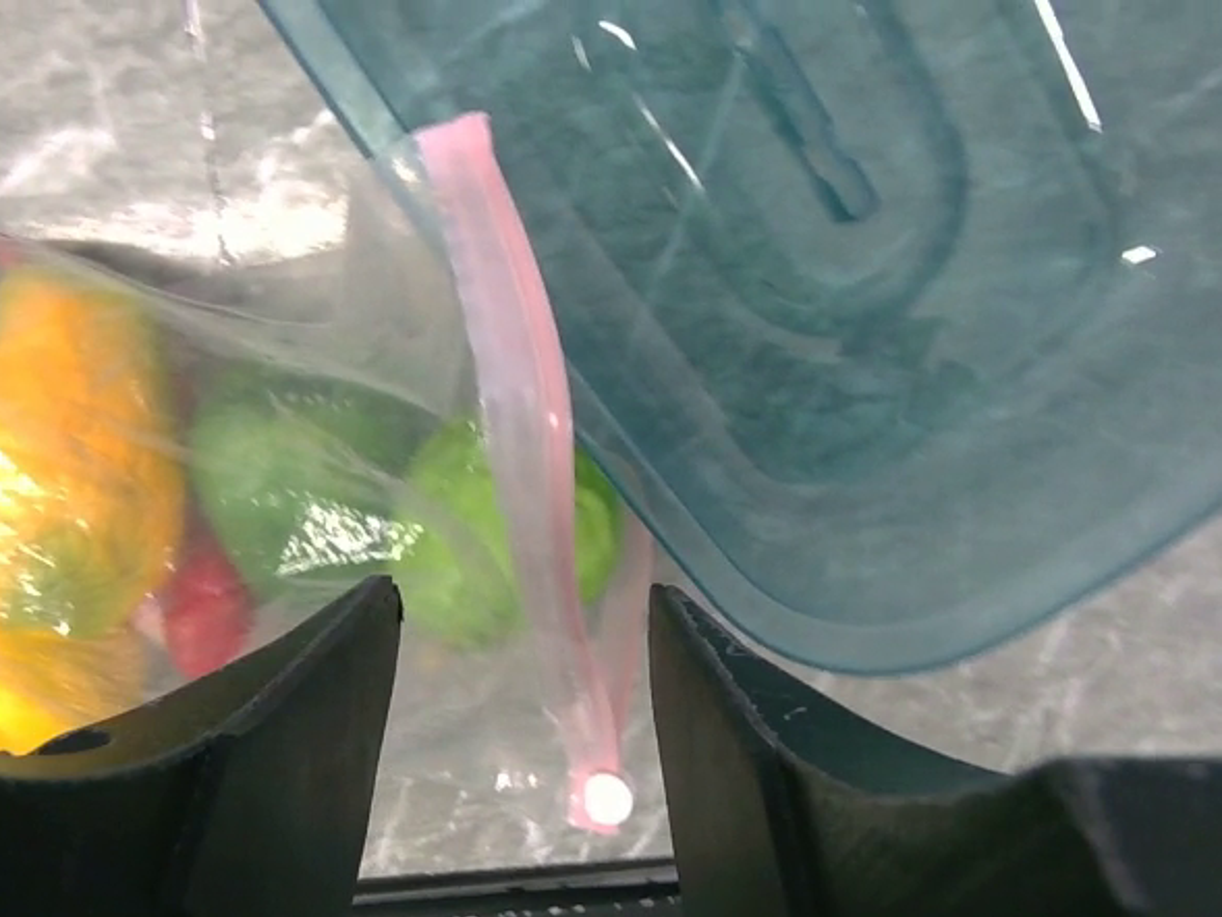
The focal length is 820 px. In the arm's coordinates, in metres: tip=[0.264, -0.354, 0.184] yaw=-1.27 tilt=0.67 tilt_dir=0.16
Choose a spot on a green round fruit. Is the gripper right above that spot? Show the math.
Green round fruit: pixel (455, 575)
Going straight down, the gripper lands at: (511, 534)
Offset right in the image ≈ -0.015 m
Offset up in the image ≈ -0.022 m
Image right, in the arm's axes = (cos(yaw), sin(yaw)) = (cos(-1.27), sin(-1.27)) = (0.296, -0.955)
Image up, in the arm's axes = (-sin(yaw), cos(yaw)) = (0.955, 0.296)
Move = offset right * image right + offset up * image up = -0.015 * (0.296, -0.955) + (-0.022) * (0.955, 0.296) = (-0.025, 0.008) m
Target = tip + move = (0.264, -0.354) + (-0.025, 0.008) = (0.239, -0.346) m
Length of the move = sqrt((-0.025)^2 + 0.008^2) = 0.026 m
Lined up (within 0.02 m)? 0.026 >= 0.02, so no
